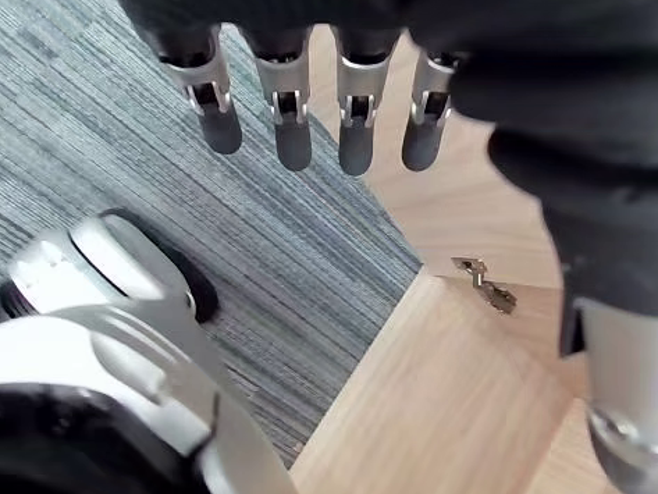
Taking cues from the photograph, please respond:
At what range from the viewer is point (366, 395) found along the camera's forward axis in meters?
0.623

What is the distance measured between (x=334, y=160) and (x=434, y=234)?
200mm

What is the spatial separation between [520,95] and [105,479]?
0.513 feet

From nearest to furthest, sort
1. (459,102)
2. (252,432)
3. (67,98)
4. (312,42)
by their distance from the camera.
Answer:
(459,102), (252,432), (312,42), (67,98)

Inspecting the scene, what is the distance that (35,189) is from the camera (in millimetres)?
531

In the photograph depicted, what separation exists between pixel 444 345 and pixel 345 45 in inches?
23.44

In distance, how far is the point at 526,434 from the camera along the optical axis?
2.304ft

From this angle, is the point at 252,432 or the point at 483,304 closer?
the point at 252,432

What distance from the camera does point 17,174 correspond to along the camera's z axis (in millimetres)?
524

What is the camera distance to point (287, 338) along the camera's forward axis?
639mm

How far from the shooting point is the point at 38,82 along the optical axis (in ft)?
1.736

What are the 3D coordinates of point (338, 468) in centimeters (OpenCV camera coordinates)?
(1.5, 30.8, 59.7)

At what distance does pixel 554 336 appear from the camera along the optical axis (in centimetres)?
56.2

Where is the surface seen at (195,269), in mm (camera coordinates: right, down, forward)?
(-184, 30, 593)

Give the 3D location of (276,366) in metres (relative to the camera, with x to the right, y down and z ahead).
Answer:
(-0.077, 0.177, 0.634)

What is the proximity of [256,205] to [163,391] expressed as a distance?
473 millimetres

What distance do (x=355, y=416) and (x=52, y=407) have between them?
1.707ft

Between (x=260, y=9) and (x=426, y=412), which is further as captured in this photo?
(x=426, y=412)

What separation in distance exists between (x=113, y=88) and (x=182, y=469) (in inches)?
21.54

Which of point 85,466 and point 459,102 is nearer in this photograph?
point 459,102

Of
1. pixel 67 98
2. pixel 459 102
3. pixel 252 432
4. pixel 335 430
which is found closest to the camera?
pixel 459 102

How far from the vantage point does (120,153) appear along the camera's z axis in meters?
0.561

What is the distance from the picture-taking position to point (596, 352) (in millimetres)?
60
